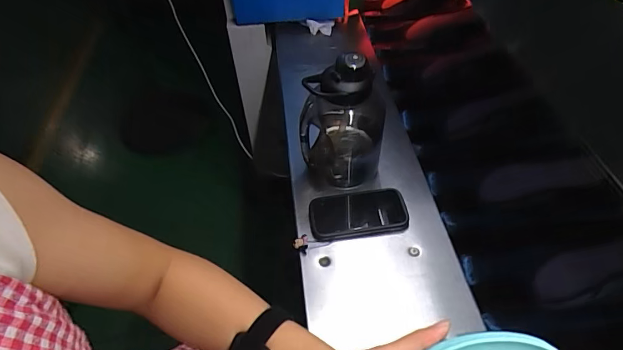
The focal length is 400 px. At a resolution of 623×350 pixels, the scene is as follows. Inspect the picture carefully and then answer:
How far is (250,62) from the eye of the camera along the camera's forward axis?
124.9 centimetres

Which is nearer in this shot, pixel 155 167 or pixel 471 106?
pixel 471 106

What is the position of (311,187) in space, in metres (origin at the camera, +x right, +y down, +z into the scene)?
(0.001, 0.023, 0.702)

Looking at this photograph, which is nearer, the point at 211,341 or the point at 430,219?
the point at 211,341

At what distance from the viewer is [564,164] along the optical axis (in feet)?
2.224

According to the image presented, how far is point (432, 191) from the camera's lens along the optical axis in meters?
0.757

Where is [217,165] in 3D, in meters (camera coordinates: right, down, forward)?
(-0.409, -0.041, 1.744)

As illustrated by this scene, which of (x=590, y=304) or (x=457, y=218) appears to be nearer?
(x=590, y=304)

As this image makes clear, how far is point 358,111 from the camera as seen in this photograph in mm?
690

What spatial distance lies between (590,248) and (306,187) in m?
0.463

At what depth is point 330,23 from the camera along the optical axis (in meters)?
1.061

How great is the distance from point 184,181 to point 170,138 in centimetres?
20.2

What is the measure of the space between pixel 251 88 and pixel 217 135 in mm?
369

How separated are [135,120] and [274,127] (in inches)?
32.77

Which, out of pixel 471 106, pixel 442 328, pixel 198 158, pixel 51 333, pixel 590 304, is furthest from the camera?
pixel 198 158

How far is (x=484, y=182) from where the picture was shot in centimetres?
73.7

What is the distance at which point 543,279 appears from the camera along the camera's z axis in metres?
0.612

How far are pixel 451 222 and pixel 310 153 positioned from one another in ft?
0.908

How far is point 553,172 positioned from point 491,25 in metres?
0.512

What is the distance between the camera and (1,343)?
0.197 meters

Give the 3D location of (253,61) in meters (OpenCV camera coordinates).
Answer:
(-0.179, -0.351, 1.240)

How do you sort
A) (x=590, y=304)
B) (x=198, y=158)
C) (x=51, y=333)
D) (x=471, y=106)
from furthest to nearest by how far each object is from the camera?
(x=198, y=158)
(x=471, y=106)
(x=590, y=304)
(x=51, y=333)

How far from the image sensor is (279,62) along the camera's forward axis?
1088 millimetres
